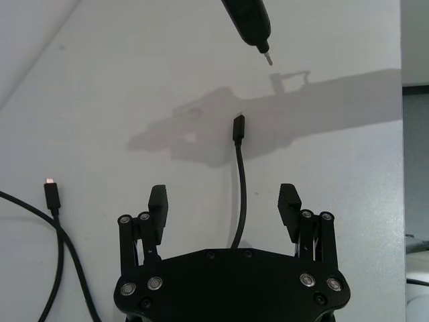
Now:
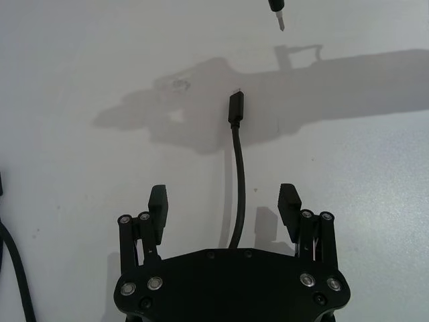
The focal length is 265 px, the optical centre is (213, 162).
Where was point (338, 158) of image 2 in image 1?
[325, 165]
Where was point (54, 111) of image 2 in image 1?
[95, 140]
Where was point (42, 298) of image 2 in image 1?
[98, 280]
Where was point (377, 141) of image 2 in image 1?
[358, 148]
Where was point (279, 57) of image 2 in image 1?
[274, 83]
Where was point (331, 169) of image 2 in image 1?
[319, 174]
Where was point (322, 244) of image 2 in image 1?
on the gripper
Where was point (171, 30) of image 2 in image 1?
[183, 67]
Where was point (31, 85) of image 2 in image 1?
[76, 121]
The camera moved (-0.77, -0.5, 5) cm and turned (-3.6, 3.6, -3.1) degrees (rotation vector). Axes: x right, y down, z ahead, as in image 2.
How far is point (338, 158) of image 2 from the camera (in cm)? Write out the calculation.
In image 1: (325, 165)
Lens distortion: small
Without the rotation = (325, 165) rotated by (3.6, -3.6, 3.1) degrees = (306, 154)
Disparity in x = 306 − 338 = -32 px
Pixels from centre = 306 − 213 = 93 px
Depth = (focal length × move right − pixels from centre × move ahead) / disparity = (265 × (-0.77) − 93 × 5) / (-32) = (-204.05 − 465) / (-32) = -669.05 / (-32) = 20.9 cm
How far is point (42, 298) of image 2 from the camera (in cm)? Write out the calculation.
In image 1: (98, 280)
Lens distortion: small
Without the rotation = (98, 280) rotated by (3.6, -3.6, 3.1) degrees = (75, 257)
Disparity in y = 257 − 298 = -41 px
Pixels from centre = 257 − 162 = 95 px
Depth = (focal length × move down − pixels from centre × move ahead) / disparity = (265 × (-0.5) − 95 × 5) / (-41) = (-132.5 − 475) / (-41) = -607.5 / (-41) = 14.8 cm
